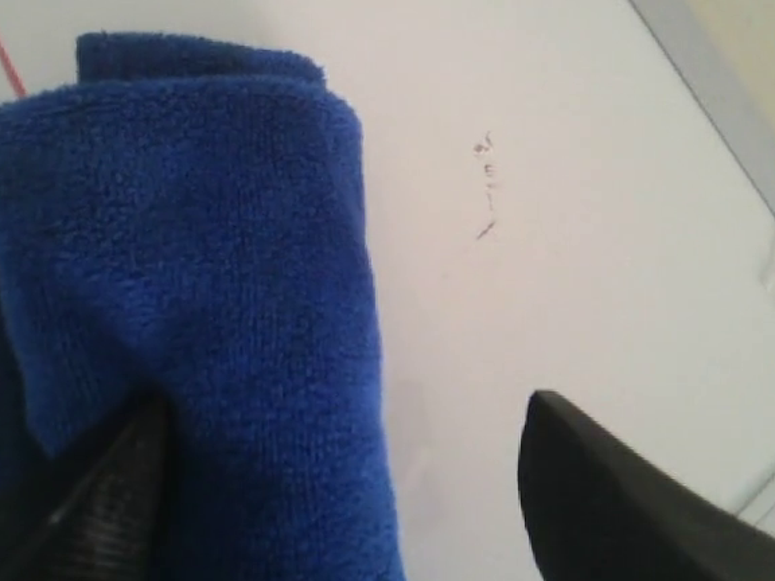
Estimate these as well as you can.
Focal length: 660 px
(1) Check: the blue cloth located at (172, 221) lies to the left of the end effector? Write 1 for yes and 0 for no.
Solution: 1
